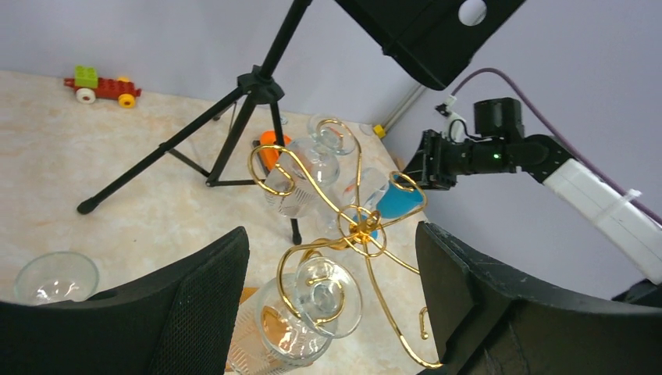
(1) Estimate the distance that separates point <65, 46> and point <427, 114>. Give it in centimetres. Answer in JSON.
Solution: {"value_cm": 90.2}
(2) Is it more than 100 cm from the camera to point <632, 133>? Answer in JSON.
Solution: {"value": false}
(3) What's the z-distance of point <51, 283> from the camera in centimetres? Answer in JSON.
Solution: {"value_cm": 41.7}
(4) How do point <571, 130> and point <427, 114> compare, which is closer to the camera? Answer in JSON.
Solution: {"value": "point <571, 130>"}
(5) Please estimate how far point <189, 97> lies from point <571, 130>. Give it in centimetres. Answer in JSON.
Solution: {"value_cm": 87.8}
(6) Find the distance between point <489, 126> and the camera. Give it in centimetres. Answer in JSON.
Solution: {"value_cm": 53.6}
